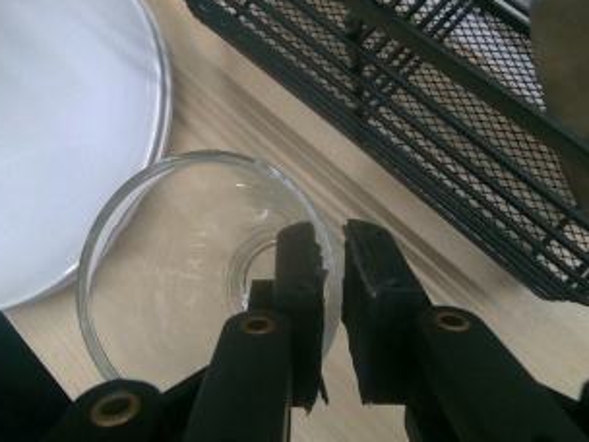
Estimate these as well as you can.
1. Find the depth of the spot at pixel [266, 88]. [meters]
0.219 meters
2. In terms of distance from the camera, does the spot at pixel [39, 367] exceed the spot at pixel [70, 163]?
yes
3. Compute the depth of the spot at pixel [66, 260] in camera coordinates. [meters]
0.199 meters
